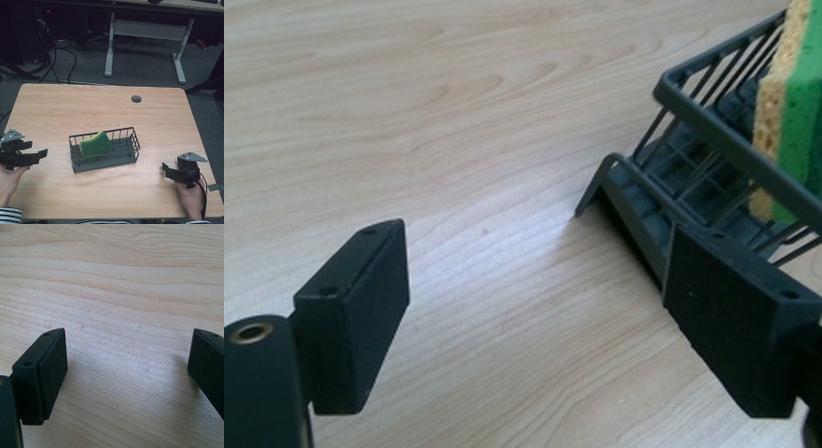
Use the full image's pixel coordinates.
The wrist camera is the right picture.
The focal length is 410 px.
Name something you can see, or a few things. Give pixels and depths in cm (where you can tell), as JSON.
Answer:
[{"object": "sponge", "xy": [811, 88], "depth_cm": 16.2}, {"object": "basket", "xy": [701, 103]}]

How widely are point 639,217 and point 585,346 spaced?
7.1cm

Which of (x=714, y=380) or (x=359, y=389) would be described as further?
(x=714, y=380)

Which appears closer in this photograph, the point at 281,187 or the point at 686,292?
the point at 686,292

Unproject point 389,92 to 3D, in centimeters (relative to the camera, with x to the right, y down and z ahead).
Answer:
(-9.0, -8.9, 26.8)

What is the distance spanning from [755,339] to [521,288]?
0.492ft

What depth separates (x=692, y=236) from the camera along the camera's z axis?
91mm

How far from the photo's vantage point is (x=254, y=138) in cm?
22.6

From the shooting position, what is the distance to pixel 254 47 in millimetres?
262

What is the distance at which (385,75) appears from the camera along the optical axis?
10.82 inches

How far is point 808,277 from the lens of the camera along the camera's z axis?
0.867 feet

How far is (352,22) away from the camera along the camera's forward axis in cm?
29.5

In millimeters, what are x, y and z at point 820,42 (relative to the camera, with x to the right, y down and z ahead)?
(135, -83, 191)

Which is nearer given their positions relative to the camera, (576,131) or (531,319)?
(531,319)

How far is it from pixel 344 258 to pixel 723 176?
0.720ft

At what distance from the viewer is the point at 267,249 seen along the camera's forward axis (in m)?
0.20

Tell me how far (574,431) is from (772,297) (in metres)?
0.14

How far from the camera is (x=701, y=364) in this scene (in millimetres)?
217
